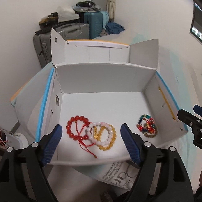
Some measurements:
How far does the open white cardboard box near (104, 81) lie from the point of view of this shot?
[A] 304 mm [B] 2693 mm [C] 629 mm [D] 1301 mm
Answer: [A] 304 mm
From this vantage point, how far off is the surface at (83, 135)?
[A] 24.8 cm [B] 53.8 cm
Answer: [A] 24.8 cm
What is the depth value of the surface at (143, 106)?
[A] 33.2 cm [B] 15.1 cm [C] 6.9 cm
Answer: [A] 33.2 cm
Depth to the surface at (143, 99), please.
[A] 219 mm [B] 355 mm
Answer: [B] 355 mm
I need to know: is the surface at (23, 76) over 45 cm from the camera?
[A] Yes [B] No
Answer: [A] Yes
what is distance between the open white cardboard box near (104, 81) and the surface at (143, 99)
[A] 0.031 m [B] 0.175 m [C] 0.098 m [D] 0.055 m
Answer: [B] 0.175 m
